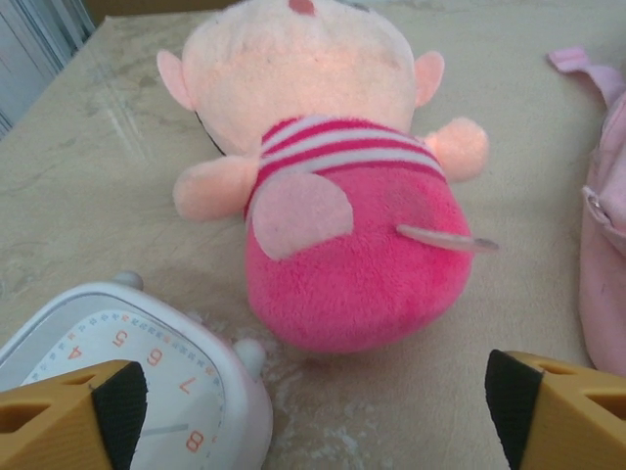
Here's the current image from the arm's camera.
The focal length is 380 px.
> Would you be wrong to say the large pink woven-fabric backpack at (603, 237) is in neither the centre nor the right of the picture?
Yes.
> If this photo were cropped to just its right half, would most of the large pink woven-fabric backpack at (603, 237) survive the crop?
Yes.
